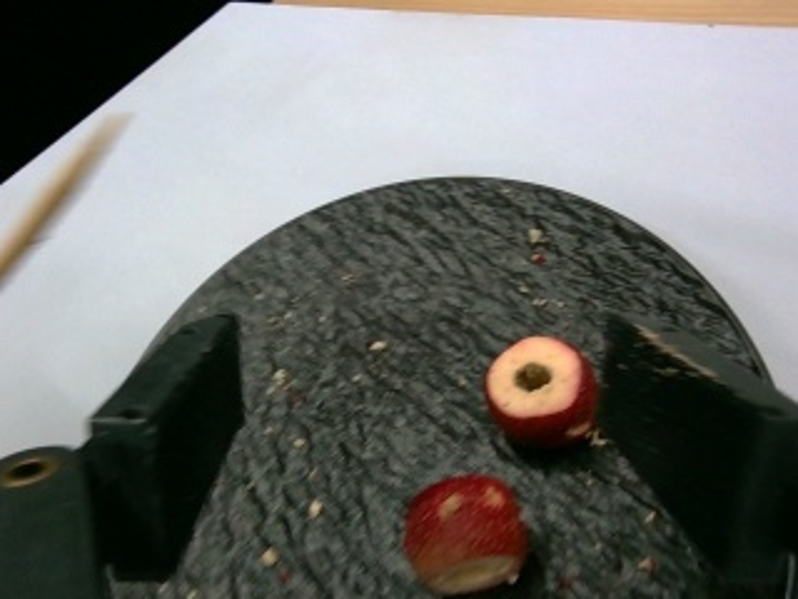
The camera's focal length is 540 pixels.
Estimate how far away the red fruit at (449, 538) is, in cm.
12.8
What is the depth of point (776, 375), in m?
0.157
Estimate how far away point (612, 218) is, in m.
0.181
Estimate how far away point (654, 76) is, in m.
0.248
